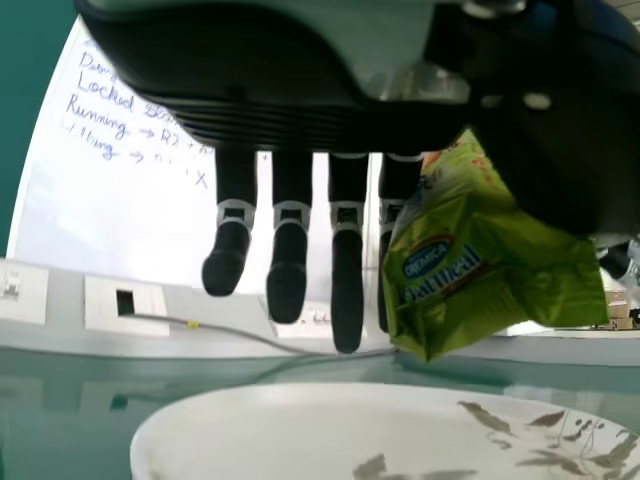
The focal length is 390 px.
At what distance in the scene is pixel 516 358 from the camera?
0.647 m

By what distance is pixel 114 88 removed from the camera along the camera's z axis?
18.22 inches

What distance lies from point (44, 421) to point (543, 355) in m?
0.736

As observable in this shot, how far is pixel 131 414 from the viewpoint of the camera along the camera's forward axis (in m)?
0.233

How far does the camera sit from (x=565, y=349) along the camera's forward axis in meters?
0.614

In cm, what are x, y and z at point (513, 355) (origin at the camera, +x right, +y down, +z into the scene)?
(34.5, 23.5, 65.1)

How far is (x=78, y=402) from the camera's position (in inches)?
8.81

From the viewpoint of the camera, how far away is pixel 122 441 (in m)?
0.188

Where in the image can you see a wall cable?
(237, 332)

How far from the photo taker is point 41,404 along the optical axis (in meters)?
0.200

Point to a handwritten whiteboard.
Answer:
(120,201)

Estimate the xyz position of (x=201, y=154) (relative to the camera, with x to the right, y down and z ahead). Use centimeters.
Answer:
(-19.3, -11.5, 55.8)

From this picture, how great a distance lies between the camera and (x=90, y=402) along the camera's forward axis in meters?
0.231
